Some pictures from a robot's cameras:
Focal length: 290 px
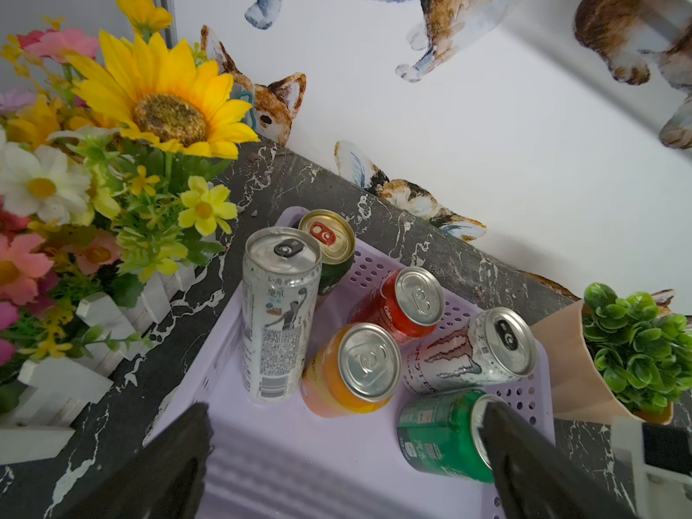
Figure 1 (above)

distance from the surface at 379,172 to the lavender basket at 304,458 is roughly 14.9 in
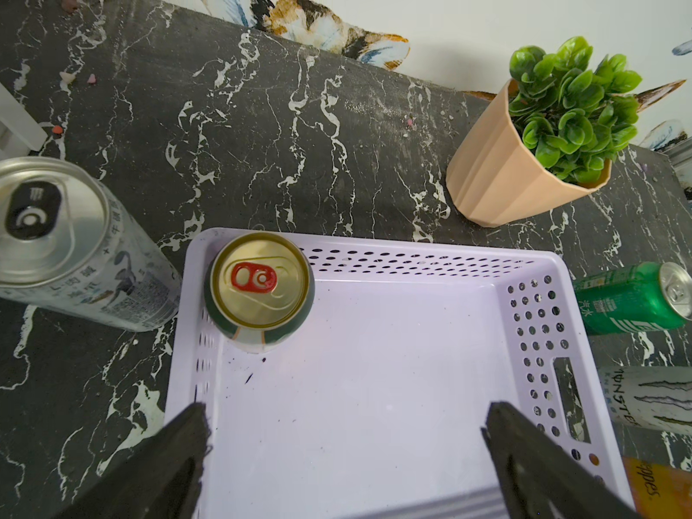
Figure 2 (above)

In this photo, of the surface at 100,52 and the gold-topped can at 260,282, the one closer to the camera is the gold-topped can at 260,282.
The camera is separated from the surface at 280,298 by 6.6 in.
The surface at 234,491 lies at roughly 9.0 in from the camera.
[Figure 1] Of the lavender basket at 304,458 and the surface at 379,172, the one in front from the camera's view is the lavender basket at 304,458.
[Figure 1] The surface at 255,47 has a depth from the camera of 14.8 in.
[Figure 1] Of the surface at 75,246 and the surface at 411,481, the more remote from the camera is the surface at 411,481.
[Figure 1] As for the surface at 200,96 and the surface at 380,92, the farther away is the surface at 380,92.
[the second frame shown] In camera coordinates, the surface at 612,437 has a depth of 10.3 in.
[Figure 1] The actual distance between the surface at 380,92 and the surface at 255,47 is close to 6.7 in.
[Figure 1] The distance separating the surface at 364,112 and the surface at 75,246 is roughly 14.0 in.
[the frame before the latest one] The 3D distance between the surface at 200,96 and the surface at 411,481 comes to 13.7 in.
